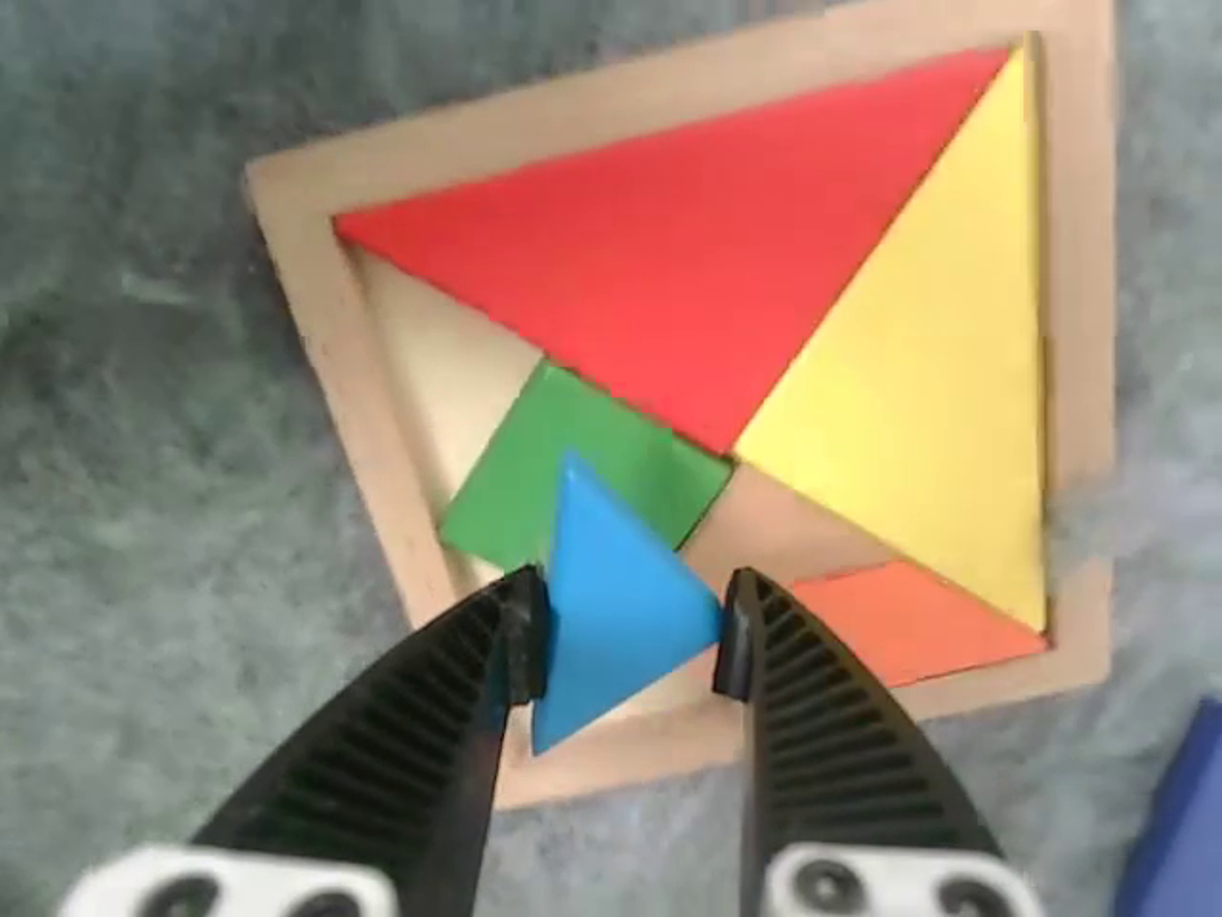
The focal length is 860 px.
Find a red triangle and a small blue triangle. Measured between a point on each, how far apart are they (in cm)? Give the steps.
Red triangle: at (673, 262), depth ≈ 12.4 cm
Small blue triangle: at (634, 612), depth ≈ 11.5 cm
Difference across the image ≈ 4.9 cm
Depth difference = 12.4 - 11.5 = 0.9 cm
Distance = √(difference across the image² + depth difference²) = √(4.9² + 0.9²) = 5.0 cm
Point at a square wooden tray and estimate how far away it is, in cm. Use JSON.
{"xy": [346, 297], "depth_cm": 12.4}
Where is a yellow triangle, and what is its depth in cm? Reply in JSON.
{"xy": [905, 415], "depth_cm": 13.5}
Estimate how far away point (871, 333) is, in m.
0.130
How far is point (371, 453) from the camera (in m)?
0.134
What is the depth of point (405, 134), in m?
0.117
